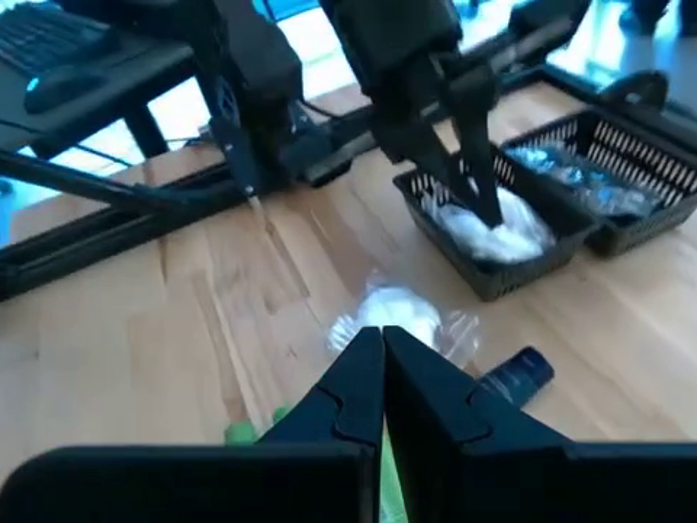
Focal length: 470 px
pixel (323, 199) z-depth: 0.541 m.
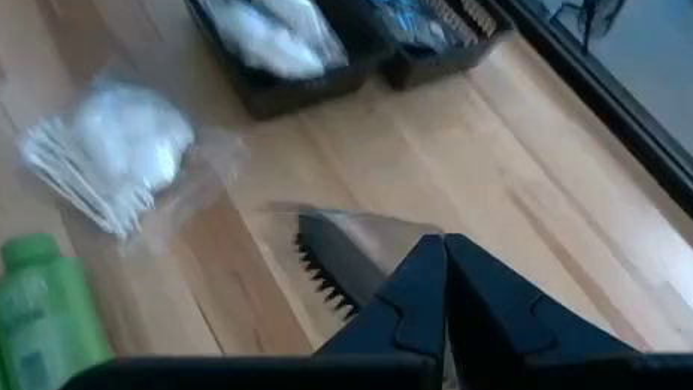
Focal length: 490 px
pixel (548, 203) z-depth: 0.359 m.
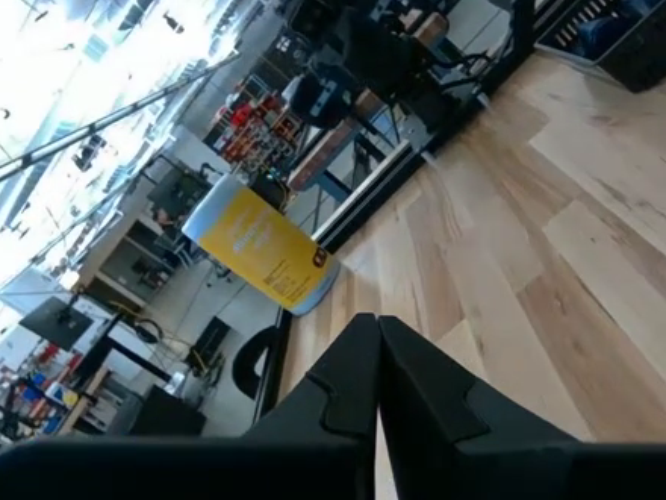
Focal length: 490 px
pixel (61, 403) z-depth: 3.621 m.
